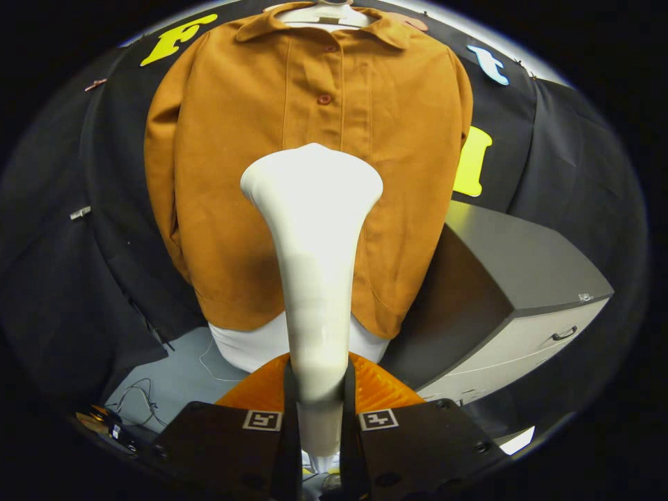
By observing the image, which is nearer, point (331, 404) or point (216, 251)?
point (331, 404)

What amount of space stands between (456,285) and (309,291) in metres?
0.21

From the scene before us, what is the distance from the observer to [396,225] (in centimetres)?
27.5

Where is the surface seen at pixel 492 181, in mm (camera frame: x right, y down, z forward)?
(652, -330, 723)

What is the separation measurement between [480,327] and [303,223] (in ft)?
0.70

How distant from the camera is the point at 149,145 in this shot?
0.597 feet

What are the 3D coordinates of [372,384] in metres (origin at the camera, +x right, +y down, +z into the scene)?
(0.020, 0.076, 0.094)

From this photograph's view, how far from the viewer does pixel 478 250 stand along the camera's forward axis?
0.749 feet

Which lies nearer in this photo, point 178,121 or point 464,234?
point 178,121

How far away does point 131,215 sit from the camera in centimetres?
55.8

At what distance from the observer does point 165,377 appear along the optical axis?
84.8 centimetres

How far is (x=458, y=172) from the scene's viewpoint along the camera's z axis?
0.68 meters

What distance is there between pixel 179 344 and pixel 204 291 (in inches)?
48.50

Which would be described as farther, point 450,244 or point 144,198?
point 144,198

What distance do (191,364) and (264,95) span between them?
1.44 meters

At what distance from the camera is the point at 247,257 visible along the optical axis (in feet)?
0.87

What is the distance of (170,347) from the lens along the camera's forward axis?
101.0 centimetres

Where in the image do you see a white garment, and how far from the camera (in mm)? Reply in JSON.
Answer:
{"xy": [247, 347], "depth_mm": 361}
